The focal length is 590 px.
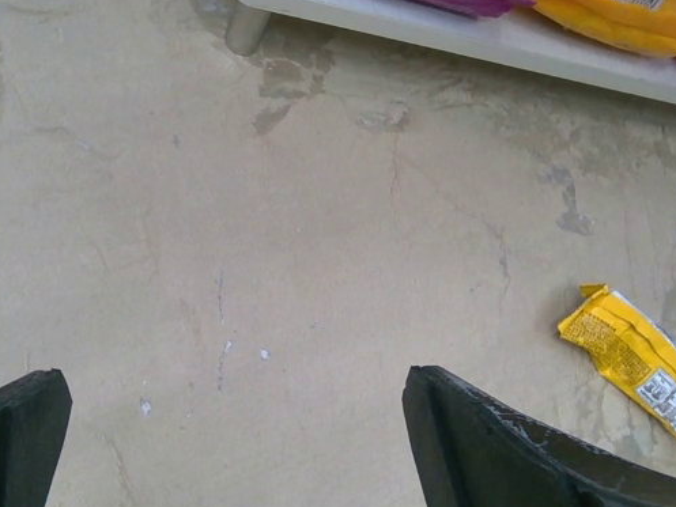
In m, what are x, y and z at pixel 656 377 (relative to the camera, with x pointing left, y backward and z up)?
(-0.211, -0.413, -0.083)

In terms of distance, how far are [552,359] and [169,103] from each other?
0.301 m

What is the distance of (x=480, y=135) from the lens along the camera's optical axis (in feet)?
1.483

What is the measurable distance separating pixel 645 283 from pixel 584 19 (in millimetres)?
205

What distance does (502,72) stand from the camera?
486mm

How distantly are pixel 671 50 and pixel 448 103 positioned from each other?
5.71 inches

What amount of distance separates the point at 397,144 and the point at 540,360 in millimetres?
175

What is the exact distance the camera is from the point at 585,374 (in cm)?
41.7

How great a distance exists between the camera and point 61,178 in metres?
0.306

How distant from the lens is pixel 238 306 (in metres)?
0.325

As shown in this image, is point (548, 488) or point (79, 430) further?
point (79, 430)

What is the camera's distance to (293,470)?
1.008ft

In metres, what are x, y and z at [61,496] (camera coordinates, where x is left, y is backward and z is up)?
(0.130, -0.255, -0.114)

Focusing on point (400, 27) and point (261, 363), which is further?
point (400, 27)

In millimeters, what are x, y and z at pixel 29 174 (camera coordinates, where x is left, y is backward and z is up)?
(166, -299, 43)

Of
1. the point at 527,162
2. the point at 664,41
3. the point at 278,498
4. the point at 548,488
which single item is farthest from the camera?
the point at 527,162

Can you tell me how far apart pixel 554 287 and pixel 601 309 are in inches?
1.44

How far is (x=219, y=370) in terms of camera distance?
1.010ft

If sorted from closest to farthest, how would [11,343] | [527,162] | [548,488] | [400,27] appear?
[548,488] → [11,343] → [400,27] → [527,162]

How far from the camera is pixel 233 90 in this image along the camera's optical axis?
373 mm

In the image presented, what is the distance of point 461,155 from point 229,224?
0.188 metres

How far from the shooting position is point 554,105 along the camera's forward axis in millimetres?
500
